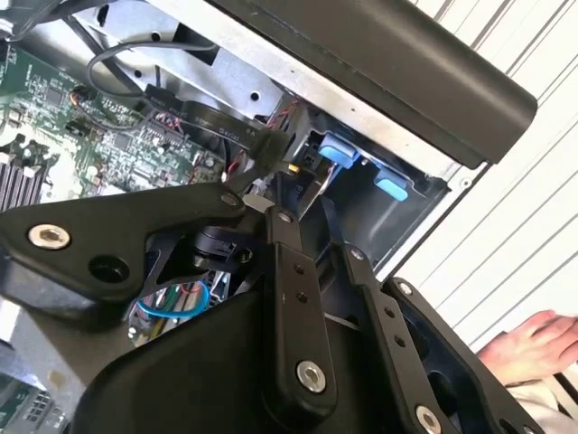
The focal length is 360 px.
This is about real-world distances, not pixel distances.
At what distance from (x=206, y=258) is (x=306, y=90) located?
77 millimetres

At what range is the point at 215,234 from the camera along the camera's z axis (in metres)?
0.108

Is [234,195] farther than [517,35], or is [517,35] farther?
[517,35]

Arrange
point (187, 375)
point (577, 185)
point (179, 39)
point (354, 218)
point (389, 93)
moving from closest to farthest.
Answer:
point (187, 375) < point (389, 93) < point (179, 39) < point (354, 218) < point (577, 185)

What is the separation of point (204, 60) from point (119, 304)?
0.566 feet

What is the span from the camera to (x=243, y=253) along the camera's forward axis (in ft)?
0.370

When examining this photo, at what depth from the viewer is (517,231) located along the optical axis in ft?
1.160

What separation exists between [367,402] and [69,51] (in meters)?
0.332

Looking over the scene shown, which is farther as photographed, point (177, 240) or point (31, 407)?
point (31, 407)

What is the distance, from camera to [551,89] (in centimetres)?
29.0

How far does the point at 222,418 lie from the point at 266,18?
0.126 metres

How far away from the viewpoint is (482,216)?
13.64 inches

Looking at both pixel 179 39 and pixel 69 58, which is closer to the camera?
pixel 179 39

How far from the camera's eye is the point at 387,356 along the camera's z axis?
0.257ft

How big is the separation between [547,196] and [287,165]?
0.295m

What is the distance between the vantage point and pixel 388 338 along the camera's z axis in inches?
3.30

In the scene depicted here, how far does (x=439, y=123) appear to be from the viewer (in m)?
0.145

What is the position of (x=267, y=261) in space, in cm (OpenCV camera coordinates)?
(-0.5, 1.3, 9.8)

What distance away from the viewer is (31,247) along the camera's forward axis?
2.49 inches

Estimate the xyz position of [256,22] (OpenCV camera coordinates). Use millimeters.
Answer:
(-11, -70, 129)

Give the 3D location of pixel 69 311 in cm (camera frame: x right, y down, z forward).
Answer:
(-4.0, 1.7, 6.4)

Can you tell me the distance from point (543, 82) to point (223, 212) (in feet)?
1.013

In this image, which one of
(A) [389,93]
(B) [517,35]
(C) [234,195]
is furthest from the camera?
(B) [517,35]
